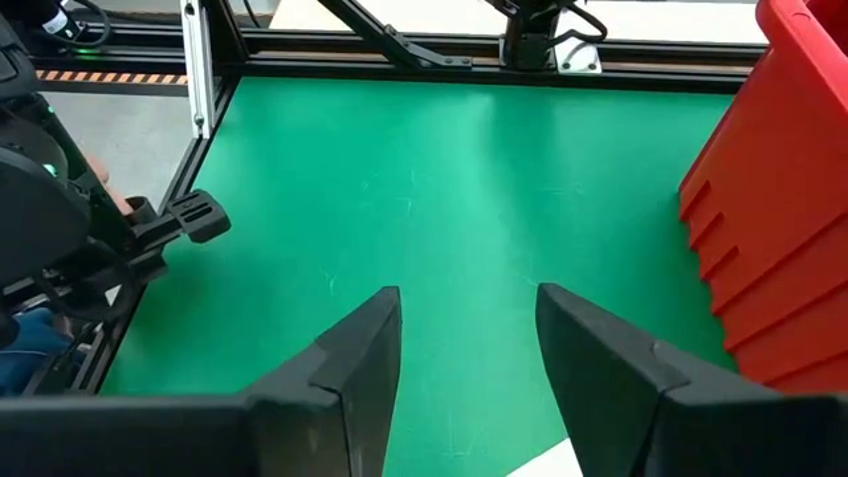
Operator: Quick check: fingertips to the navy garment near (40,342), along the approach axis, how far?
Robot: Something like 17.8cm.
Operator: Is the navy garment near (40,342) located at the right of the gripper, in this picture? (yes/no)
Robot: no
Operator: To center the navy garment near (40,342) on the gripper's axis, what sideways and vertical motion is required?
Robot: Move 30.2cm to the left and 13.0cm down.
